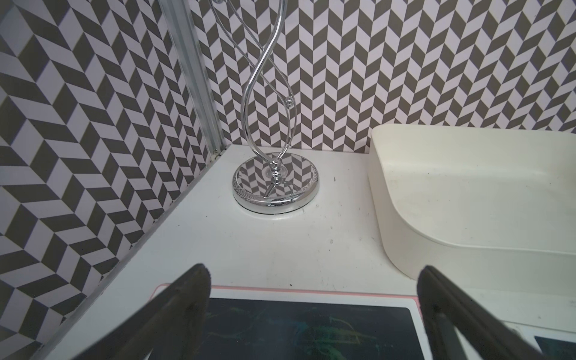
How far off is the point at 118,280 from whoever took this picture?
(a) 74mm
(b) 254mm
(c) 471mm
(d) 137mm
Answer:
(b) 254mm
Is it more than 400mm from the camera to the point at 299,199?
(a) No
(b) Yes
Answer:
(a) No
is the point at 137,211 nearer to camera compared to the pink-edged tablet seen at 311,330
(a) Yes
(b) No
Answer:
(b) No
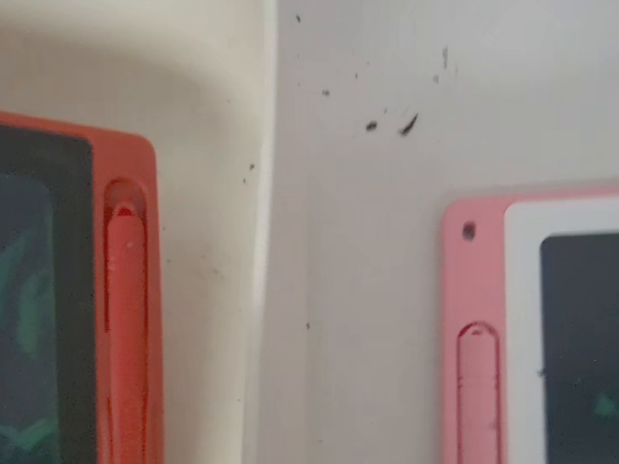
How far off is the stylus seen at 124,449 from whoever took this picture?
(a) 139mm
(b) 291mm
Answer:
(a) 139mm
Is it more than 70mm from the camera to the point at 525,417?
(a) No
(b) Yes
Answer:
(b) Yes
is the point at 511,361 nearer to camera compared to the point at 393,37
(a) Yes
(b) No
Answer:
(a) Yes
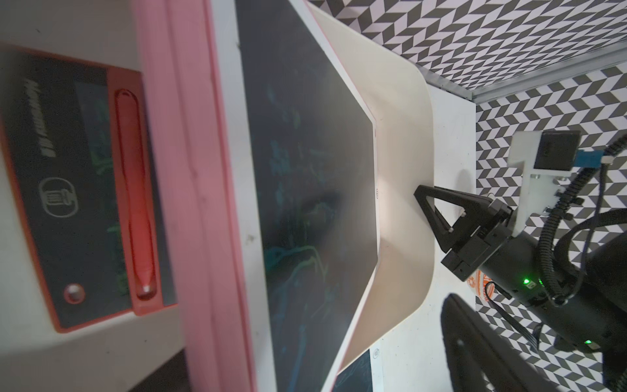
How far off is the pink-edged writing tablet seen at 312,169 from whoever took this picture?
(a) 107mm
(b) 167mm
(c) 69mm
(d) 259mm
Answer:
(a) 107mm
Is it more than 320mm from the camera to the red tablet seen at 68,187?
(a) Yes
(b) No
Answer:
(b) No
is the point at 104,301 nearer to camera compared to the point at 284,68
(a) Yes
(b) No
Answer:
(b) No
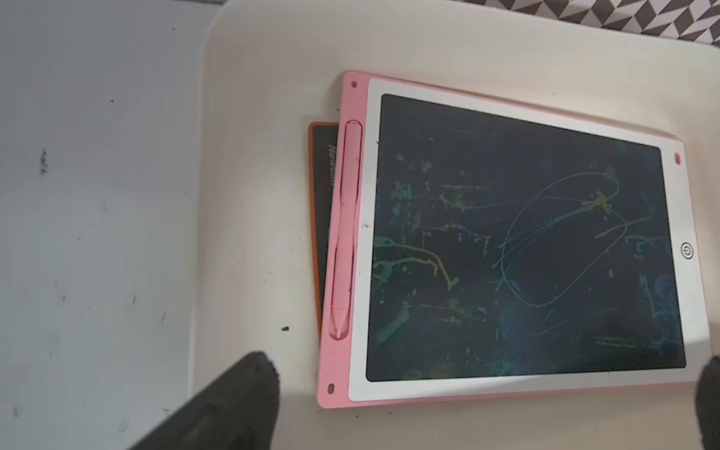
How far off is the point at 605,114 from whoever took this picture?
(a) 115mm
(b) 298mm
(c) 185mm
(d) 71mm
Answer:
(b) 298mm
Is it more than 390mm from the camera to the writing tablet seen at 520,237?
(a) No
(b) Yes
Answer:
(a) No
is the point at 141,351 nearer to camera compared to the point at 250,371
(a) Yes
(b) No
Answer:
(b) No
